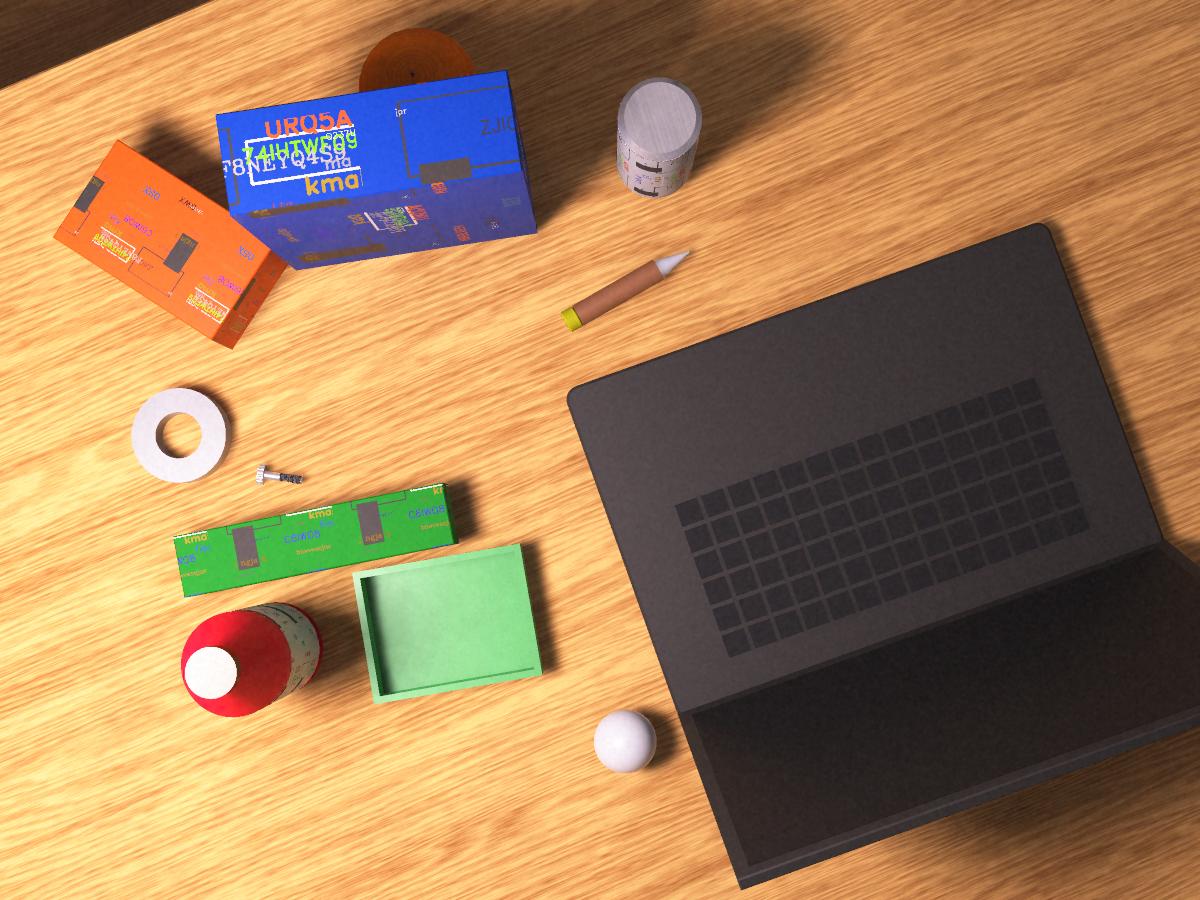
[request] depth from camera for the ball near [625, 741]
[reply] roughly 1.180 metres
[request] Can you tell how far the can near [657, 136] is from the camera?
[reply] roughly 1.106 metres
[request] camera to the bottle near [250, 658] distance pls
[reply] roughly 1.055 metres
[request] Need depth of point [467, 203] from the camera.
[reply] roughly 1.091 metres
[request] Is point [985, 797] out past 0.6 metres from the camera?
[reply] yes
[request] Tell me how far it is between the bottle near [250, 658] and the ball near [625, 741].
[reply] roughly 0.267 metres
[request] Say which is more distant from the camera: point [515, 161] or point [1046, 526].
[reply] point [1046, 526]
[request] Find the real distance, not the image one, between the can near [657, 136] and point [985, 797].
[reply] roughly 0.445 metres
